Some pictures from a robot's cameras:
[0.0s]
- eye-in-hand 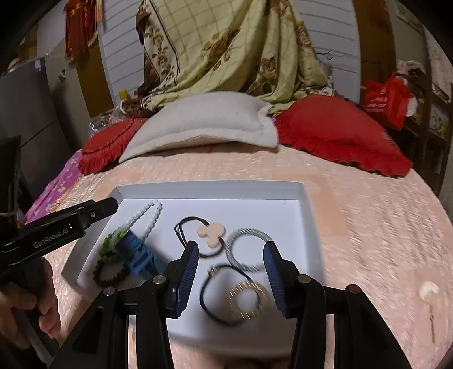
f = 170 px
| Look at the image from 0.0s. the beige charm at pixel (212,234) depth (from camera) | 0.21 m |
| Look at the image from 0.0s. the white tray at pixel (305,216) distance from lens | 0.21 m |
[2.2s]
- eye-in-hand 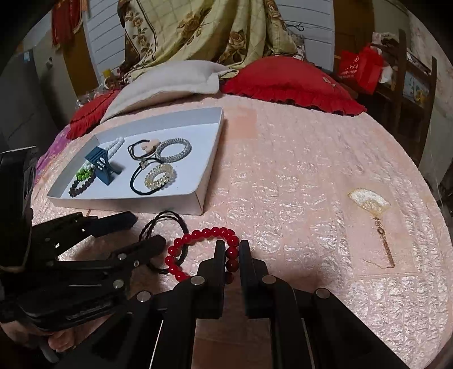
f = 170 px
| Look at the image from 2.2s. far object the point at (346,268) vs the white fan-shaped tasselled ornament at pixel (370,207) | the white fan-shaped tasselled ornament at pixel (370,207) |
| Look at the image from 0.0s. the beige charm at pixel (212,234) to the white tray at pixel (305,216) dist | 0.12 m |
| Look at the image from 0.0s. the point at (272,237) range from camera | 0.21 m |
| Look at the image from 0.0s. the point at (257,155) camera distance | 0.35 m |
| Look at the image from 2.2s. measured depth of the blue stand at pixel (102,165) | 0.22 m |
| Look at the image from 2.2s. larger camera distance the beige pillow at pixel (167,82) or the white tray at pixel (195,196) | the beige pillow |
